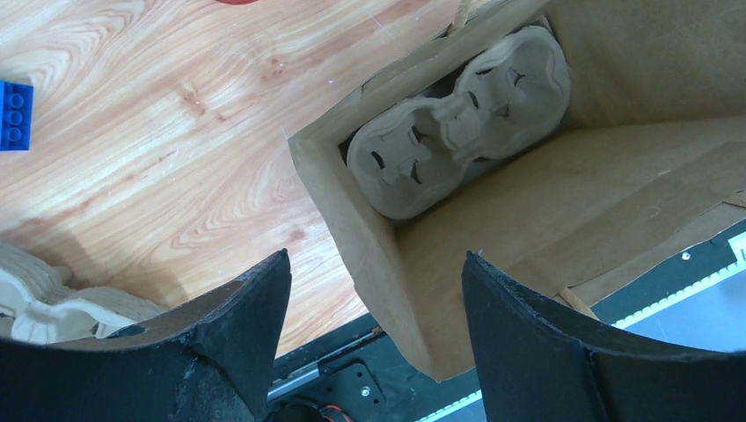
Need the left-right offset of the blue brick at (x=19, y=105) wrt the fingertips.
Around 344 mm left.
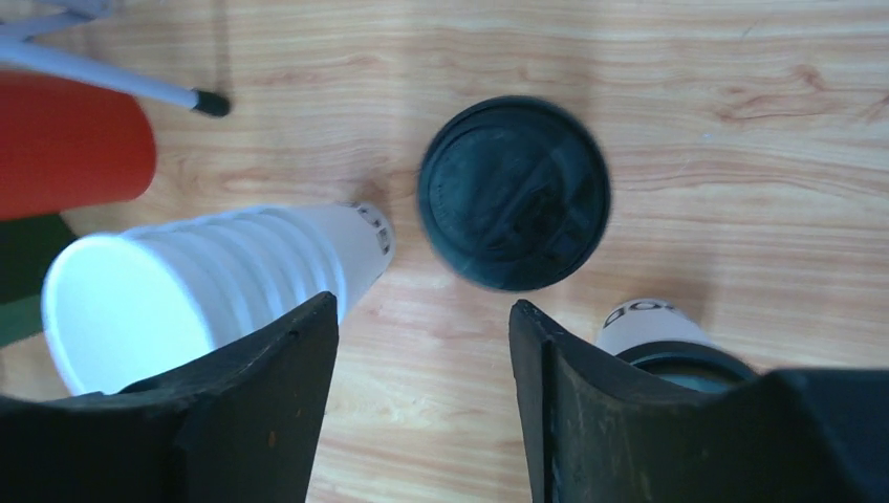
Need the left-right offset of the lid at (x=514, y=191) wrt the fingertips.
Around 38 mm right.
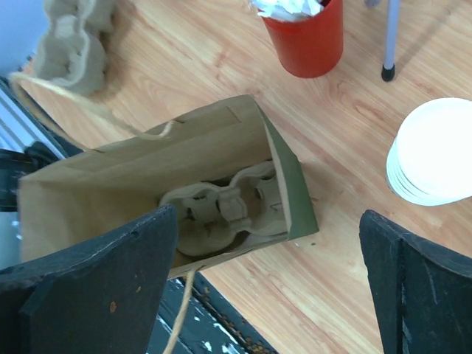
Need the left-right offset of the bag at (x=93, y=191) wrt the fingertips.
Around 190 mm left.
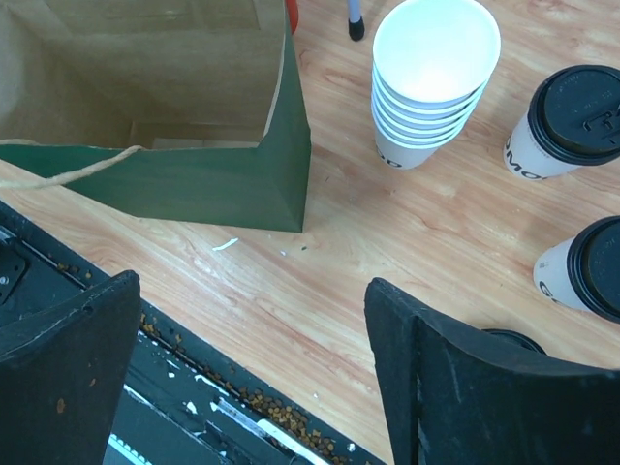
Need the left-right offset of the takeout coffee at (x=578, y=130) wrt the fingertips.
Around 269 mm right.
